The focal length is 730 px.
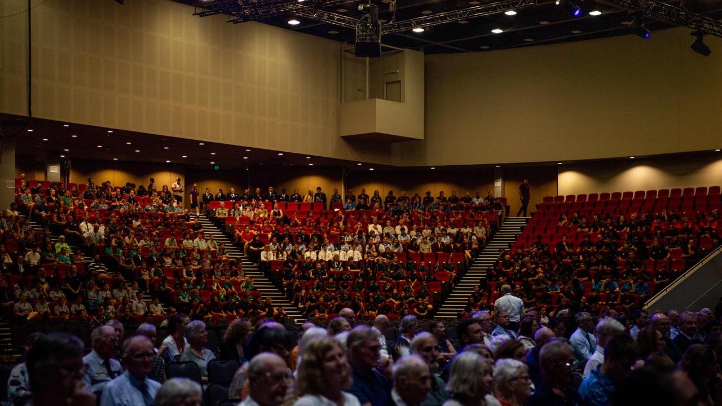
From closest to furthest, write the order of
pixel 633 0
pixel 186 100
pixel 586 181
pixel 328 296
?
pixel 633 0, pixel 328 296, pixel 186 100, pixel 586 181

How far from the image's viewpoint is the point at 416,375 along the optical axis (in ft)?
11.8

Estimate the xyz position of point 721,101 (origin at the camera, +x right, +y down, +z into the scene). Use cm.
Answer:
(1021, -289, 2070)

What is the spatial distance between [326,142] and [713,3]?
1192 centimetres

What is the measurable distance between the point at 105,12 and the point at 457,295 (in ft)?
37.9

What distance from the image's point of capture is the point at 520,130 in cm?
2423

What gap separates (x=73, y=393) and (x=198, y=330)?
3.25m

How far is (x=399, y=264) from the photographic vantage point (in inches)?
737

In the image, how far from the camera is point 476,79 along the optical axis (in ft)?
81.8

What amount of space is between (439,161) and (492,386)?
71.1 ft

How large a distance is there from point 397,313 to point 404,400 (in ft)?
43.0

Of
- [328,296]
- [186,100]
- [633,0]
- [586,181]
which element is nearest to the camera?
[633,0]

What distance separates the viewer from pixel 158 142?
21578mm

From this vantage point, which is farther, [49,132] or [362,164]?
[362,164]

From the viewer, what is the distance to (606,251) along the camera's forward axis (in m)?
17.1

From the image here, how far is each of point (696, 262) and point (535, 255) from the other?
385 centimetres

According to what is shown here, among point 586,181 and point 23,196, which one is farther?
point 586,181

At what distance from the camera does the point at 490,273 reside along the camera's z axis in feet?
59.1

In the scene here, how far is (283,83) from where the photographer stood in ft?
75.2

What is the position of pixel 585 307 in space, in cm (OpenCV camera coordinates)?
(452, 210, 1473)

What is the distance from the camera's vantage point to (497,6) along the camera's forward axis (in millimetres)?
17516

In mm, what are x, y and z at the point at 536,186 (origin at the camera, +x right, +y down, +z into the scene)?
(6266, -593, 26047)
